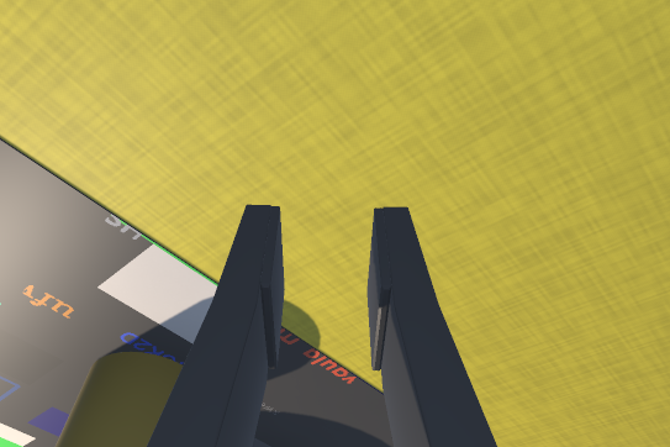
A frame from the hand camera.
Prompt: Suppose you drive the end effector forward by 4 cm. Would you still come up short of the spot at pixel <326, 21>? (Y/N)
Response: Y.

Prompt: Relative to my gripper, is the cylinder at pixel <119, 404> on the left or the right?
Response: Left, I think.

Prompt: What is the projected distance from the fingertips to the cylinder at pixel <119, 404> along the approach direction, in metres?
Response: The cylinder at pixel <119, 404>: 0.035 m.

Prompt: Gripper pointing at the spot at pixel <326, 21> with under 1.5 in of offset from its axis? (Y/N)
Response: Y.

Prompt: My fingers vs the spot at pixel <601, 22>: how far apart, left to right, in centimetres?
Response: Estimate: 6.3 cm to the right.

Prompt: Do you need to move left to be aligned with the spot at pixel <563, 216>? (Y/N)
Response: N.

